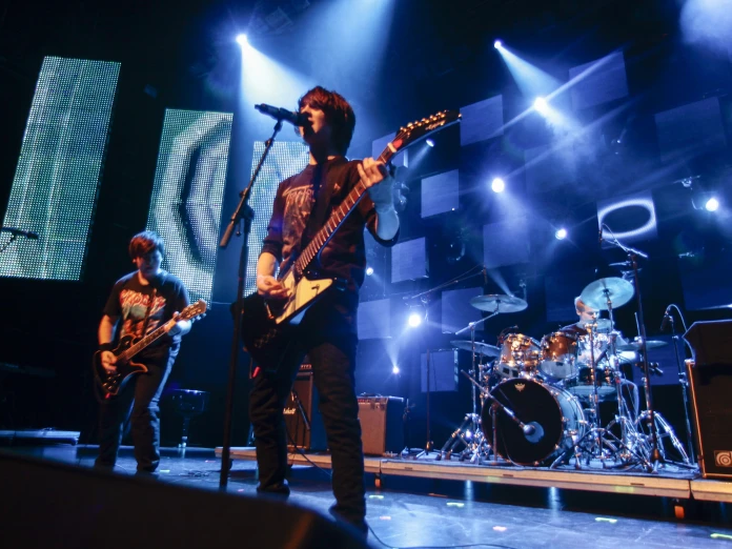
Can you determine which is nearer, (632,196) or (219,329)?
(632,196)

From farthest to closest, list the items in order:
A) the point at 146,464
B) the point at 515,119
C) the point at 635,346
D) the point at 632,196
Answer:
the point at 515,119 → the point at 632,196 → the point at 635,346 → the point at 146,464

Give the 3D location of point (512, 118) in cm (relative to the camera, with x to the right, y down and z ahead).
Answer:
(209, -223, 743)

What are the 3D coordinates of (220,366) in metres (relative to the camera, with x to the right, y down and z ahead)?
(-2.29, 1.44, 8.08)

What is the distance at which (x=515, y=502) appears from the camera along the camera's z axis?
152 inches

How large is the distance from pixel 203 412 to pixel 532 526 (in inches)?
243

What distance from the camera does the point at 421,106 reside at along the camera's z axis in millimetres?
8423

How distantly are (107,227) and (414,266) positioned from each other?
4657 mm

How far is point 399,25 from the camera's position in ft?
25.8

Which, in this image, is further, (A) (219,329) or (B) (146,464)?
(A) (219,329)

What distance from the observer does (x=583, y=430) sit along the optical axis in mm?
4609

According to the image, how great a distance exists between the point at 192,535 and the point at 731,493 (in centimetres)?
361

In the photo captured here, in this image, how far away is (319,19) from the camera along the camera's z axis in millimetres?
8051

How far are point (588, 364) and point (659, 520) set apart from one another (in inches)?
71.7

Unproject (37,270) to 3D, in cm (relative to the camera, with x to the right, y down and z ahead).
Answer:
(-468, -5, 729)

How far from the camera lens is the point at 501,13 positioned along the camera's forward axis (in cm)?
728

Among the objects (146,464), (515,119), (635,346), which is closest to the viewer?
(146,464)

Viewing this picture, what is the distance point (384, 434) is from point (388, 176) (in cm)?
413

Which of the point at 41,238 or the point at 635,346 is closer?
the point at 635,346

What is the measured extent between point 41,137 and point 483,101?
261 inches

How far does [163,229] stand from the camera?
26.0 feet

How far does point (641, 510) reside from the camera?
367 cm

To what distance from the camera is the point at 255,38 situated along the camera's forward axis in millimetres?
8415
